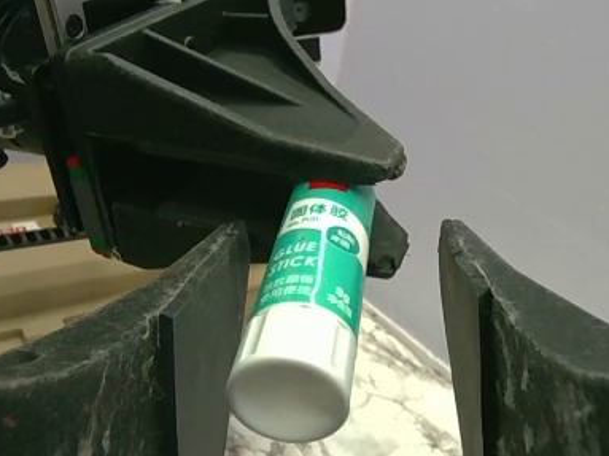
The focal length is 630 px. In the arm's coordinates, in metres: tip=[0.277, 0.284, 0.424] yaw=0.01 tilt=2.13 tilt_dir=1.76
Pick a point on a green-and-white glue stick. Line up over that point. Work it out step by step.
Green-and-white glue stick: at (290, 382)
Where the gripper would land: (343, 237)
Gap right in the image ≈ -0.006 m
Gap up in the image ≈ -0.055 m
Image right, in the arm's axes = (cos(yaw), sin(yaw)) = (cos(0.01), sin(0.01)) = (1.000, 0.010)
Image up, in the arm's axes = (-sin(yaw), cos(yaw)) = (-0.010, 1.000)
Move = gap right × image right + gap up × image up = -0.006 × (1.000, 0.010) + (-0.055) × (-0.010, 1.000) = (-0.005, -0.055) m
Target = tip + move = (0.277, 0.284) + (-0.005, -0.055) = (0.272, 0.229) m
Length of the move = √((-0.005)² + (-0.055)²) = 0.055 m
Lined up already (within 0.02 m)? 0.055 ≥ 0.02, so no
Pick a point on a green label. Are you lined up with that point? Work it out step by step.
Green label: at (321, 247)
Where the gripper would land: (343, 237)
Gap right in the image ≈ -0.005 m
Gap up in the image ≈ -0.029 m
Image right, in the arm's axes = (cos(yaw), sin(yaw)) = (cos(0.01), sin(0.01)) = (1.000, 0.010)
Image up, in the arm's axes = (-sin(yaw), cos(yaw)) = (-0.010, 1.000)
Move = gap right × image right + gap up × image up = -0.005 × (1.000, 0.010) + (-0.029) × (-0.010, 1.000) = (-0.005, -0.029) m
Target = tip + move = (0.277, 0.284) + (-0.005, -0.029) = (0.272, 0.255) m
Length of the move = √((-0.005)² + (-0.029)²) = 0.029 m
Lined up (within 0.02 m)? 0.029 ≥ 0.02, so no
